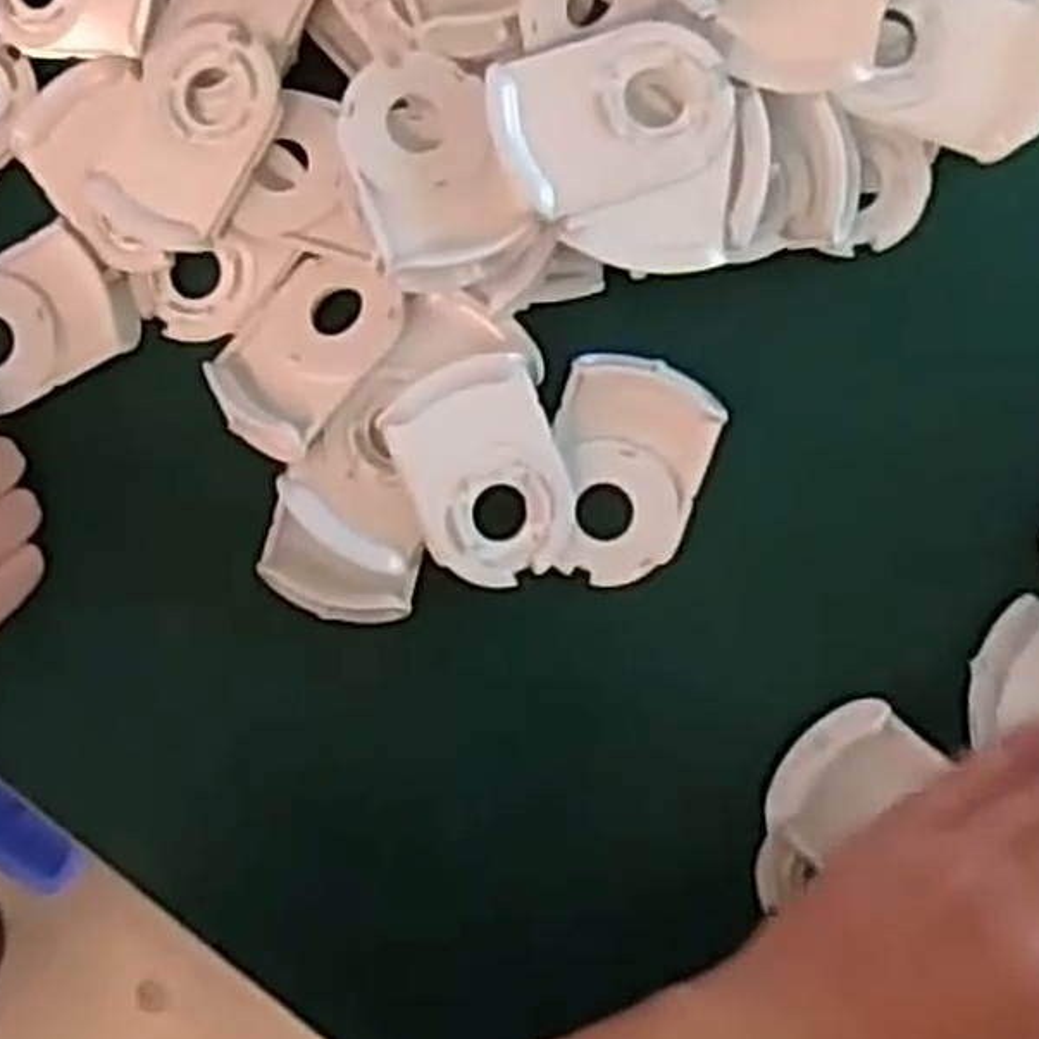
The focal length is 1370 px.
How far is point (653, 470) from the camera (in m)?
0.511
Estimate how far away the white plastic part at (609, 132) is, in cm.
46.9
